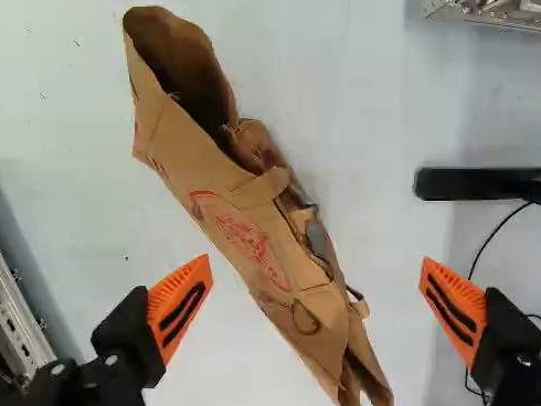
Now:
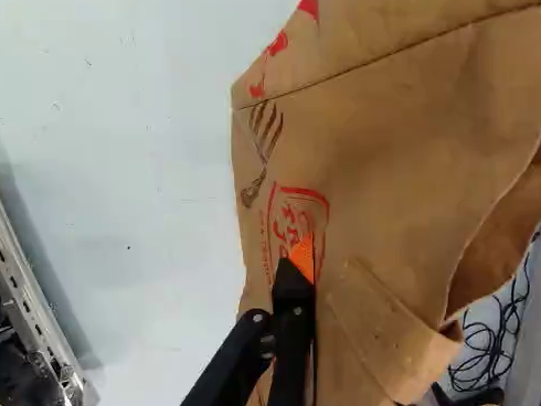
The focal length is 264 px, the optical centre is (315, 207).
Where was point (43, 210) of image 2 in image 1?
[31, 215]
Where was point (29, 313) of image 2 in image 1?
[14, 333]
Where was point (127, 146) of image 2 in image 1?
[123, 142]
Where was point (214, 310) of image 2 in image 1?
[223, 329]
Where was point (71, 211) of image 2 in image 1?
[62, 216]
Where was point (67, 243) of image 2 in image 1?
[59, 252]
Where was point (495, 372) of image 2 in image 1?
hidden
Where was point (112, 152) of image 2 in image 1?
[106, 150]
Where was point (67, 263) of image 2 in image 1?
[60, 274]
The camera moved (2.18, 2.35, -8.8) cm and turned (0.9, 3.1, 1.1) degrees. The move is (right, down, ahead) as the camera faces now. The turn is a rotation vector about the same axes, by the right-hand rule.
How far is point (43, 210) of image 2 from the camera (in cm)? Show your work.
Same point in image 1: (31, 215)
Lens distortion: too large to triangulate
Estimated depth ~ 48.2 cm
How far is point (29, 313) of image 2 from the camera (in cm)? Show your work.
Same point in image 1: (14, 333)
Lens distortion: too large to triangulate
Estimated depth ~ 45.7 cm
